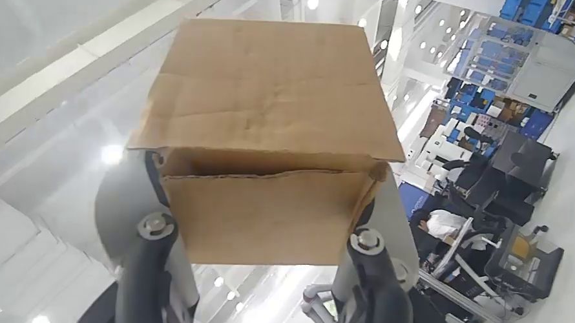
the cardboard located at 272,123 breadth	86mm
